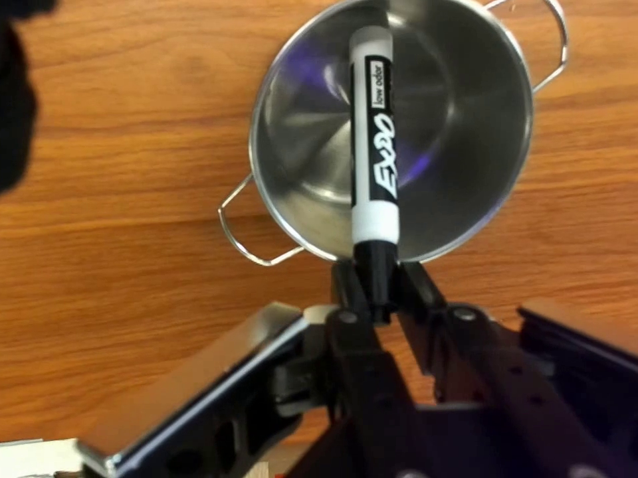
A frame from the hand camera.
[request] How far is the surface at (172, 177) from where the picture was taken, in cm?
[reply] 24.1 cm
[request] With the surface at (90, 125) as zero, what's the depth of the surface at (79, 319), in cm?
[reply] 3.8 cm
[request] How far back from the lens is the surface at (409, 296), in cm?
[reply] 14.9 cm
[request] the depth at the surface at (618, 155), in cm?
[reply] 26.1 cm
[request] Which has the larger distance to the camera, the surface at (76, 197) or the surface at (636, 301)?
[reply] The surface at (636, 301)
